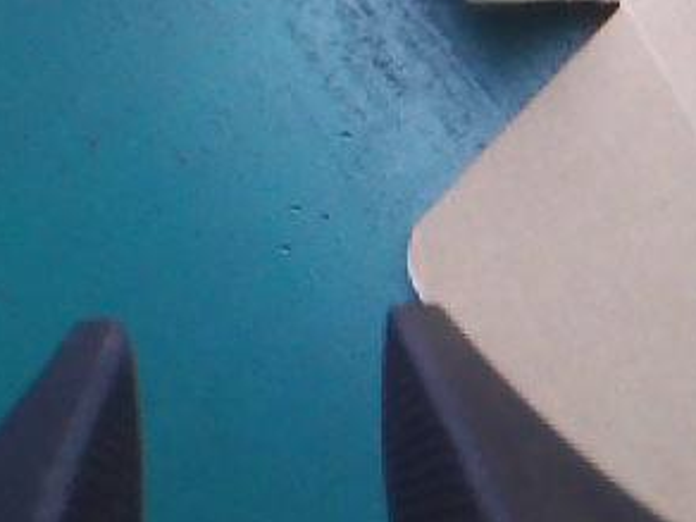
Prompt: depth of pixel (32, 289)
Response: ~40.8 centimetres

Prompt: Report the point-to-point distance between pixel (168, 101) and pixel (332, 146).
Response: ~6.1 centimetres

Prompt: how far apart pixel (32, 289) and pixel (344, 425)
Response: ~11.7 centimetres

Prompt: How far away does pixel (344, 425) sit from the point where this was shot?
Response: ~38.8 centimetres

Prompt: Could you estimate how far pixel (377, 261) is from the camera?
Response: ~38.8 centimetres

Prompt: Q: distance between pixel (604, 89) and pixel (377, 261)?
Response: ~9.0 centimetres

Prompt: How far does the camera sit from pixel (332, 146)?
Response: ~39.3 centimetres

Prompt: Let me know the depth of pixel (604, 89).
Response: ~37.8 centimetres

